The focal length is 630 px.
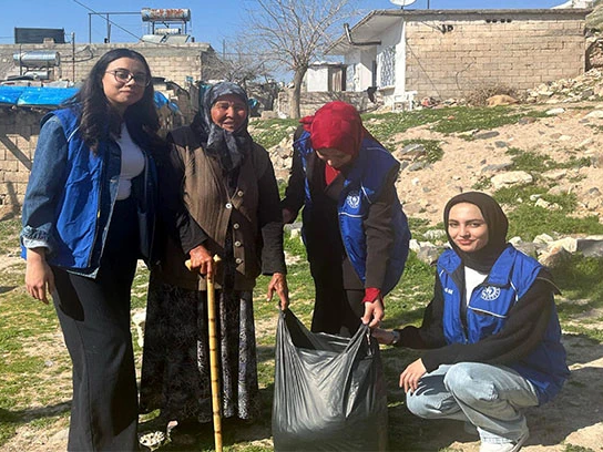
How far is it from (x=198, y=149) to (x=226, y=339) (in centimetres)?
88

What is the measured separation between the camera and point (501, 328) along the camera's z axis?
263 centimetres

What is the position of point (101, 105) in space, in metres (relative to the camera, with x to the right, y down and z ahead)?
(-0.79, -0.48, 2.45)

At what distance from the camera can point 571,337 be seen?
437cm

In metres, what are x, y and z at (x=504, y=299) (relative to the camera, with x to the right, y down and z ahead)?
(0.83, 0.30, 2.61)

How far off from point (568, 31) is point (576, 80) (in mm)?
1946

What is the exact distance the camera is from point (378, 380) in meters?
2.59

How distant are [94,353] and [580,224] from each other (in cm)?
645

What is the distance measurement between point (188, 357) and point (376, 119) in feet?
42.7

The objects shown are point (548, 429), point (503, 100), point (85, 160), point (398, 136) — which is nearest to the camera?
point (85, 160)

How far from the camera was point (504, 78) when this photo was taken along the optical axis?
754 inches

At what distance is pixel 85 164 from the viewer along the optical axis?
7.81 feet

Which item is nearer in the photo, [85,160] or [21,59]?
[85,160]

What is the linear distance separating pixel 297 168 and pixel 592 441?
1850 mm

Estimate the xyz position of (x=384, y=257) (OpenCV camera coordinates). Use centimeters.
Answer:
(35, 14, 272)

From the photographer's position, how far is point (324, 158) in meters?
2.75

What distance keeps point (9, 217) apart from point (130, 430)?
33.2ft

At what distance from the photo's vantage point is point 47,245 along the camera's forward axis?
229cm

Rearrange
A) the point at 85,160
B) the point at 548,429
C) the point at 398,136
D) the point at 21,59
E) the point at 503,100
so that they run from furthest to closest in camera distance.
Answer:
the point at 21,59, the point at 503,100, the point at 398,136, the point at 548,429, the point at 85,160

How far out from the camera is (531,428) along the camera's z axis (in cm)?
307

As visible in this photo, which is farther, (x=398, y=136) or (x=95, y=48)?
(x=95, y=48)

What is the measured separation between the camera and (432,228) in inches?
323
